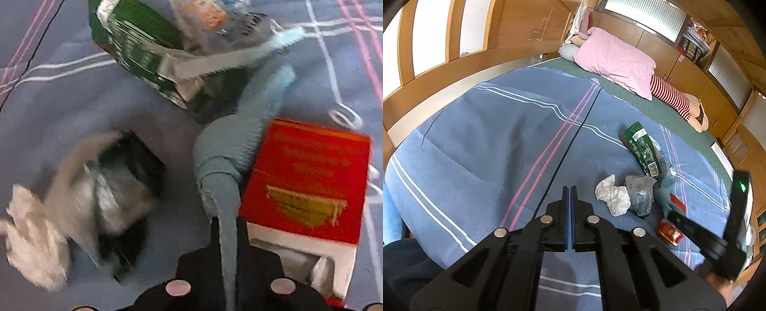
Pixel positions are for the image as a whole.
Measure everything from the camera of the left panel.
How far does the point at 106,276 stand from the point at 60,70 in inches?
7.57

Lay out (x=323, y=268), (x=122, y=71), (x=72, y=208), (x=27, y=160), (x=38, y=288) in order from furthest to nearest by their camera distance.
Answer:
(x=122, y=71)
(x=27, y=160)
(x=38, y=288)
(x=72, y=208)
(x=323, y=268)

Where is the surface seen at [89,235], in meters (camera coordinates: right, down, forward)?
(-0.049, 0.037, 0.137)

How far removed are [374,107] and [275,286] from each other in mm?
148

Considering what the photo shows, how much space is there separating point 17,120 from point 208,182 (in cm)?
20.2

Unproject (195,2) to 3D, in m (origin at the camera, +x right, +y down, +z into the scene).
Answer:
(0.000, -0.119, 0.222)

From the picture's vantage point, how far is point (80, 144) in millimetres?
151

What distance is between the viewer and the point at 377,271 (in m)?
0.126

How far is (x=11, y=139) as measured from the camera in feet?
0.770

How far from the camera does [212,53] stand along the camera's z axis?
0.609 feet

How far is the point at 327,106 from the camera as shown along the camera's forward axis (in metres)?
0.180

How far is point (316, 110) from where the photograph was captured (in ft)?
0.592

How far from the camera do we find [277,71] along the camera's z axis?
6.86 inches

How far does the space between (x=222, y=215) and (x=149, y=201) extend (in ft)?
0.154

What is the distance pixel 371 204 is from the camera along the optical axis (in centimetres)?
14.4

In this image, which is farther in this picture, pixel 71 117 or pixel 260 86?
pixel 71 117

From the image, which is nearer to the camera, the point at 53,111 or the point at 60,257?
the point at 60,257
